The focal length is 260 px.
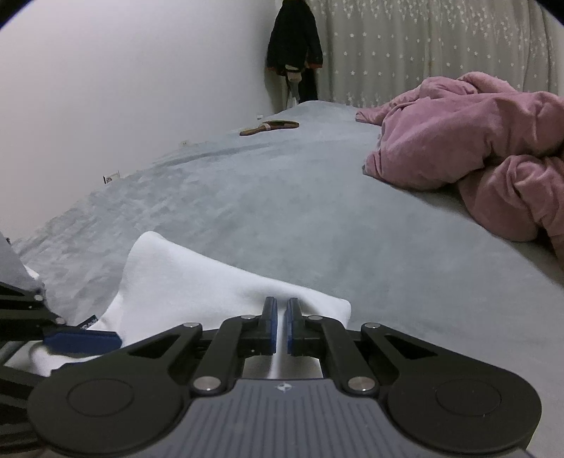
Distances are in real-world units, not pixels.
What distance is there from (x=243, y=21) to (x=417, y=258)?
7.176 ft

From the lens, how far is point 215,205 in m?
0.343

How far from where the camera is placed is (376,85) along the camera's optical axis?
6.057 feet

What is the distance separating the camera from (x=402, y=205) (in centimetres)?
32.7

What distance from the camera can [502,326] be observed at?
0.153m

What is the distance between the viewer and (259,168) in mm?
454

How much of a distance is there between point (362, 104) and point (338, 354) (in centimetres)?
239.8

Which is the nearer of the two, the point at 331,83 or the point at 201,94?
the point at 201,94

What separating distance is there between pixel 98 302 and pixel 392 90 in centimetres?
239.0

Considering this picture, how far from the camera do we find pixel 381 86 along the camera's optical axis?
183.7 cm

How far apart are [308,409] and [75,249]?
0.363m

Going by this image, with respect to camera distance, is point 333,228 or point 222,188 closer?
point 333,228

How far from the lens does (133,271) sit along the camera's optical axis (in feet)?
0.574

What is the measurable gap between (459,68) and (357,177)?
2.141m

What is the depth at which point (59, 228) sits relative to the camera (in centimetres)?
30.9

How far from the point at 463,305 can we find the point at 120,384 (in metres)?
0.233

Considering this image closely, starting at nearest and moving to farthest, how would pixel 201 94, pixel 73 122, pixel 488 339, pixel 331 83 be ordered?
pixel 488 339 → pixel 73 122 → pixel 201 94 → pixel 331 83

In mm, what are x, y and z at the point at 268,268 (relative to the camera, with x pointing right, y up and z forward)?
(-13, -22, 239)

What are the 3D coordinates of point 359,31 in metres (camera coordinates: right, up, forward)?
(0.644, 1.797, 1.607)

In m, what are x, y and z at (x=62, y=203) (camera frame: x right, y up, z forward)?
(-0.919, 0.171, 0.797)

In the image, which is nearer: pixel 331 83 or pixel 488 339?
pixel 488 339

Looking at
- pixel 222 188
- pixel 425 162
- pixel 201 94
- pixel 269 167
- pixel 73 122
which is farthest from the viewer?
pixel 201 94

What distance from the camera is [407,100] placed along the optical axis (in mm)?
720
